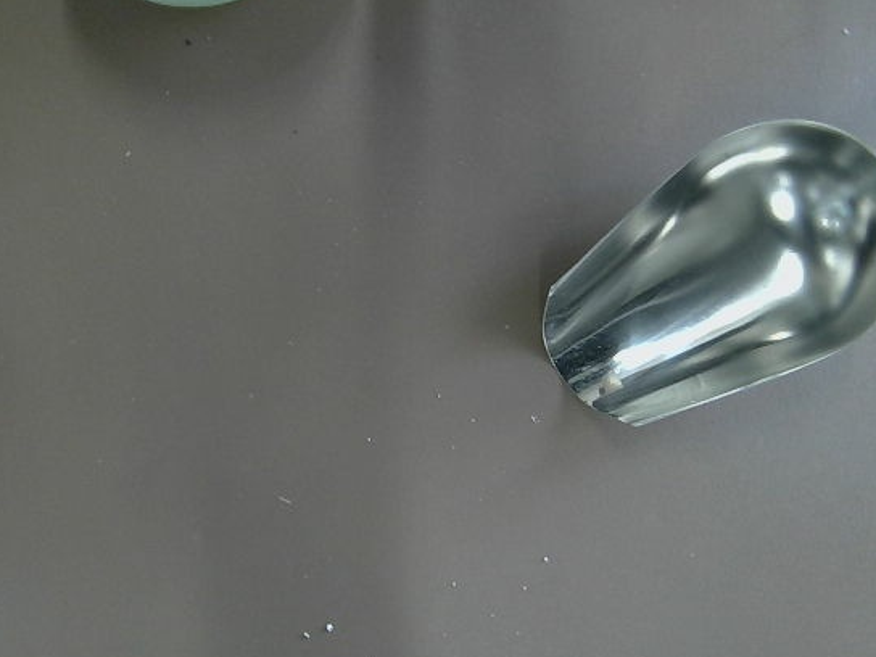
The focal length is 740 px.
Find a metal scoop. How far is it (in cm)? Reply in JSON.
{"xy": [762, 258], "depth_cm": 30.9}
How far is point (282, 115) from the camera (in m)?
0.342
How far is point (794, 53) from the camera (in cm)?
33.7
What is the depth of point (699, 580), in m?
0.333
